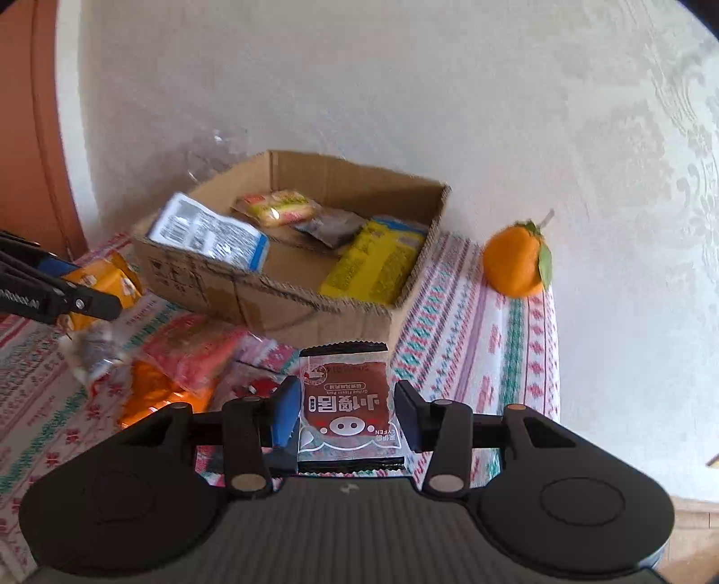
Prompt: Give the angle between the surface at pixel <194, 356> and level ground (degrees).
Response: About 10°.

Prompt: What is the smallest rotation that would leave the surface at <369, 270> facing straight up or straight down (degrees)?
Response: About 7°.

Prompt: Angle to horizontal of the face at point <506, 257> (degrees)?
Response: About 76°.

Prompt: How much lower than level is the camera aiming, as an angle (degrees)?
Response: About 39°.

